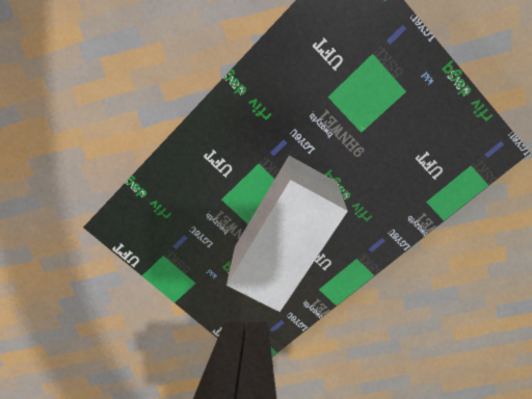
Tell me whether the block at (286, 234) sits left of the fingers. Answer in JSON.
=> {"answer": false}
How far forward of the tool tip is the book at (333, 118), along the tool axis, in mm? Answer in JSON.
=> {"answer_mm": 136}
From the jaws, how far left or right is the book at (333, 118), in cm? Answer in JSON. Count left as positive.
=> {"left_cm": -4.4}
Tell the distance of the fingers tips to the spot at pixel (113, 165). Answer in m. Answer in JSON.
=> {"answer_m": 0.191}
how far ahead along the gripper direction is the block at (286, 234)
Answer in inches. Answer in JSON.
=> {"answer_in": 3.4}
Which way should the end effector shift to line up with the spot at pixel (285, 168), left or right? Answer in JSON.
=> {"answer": "right"}
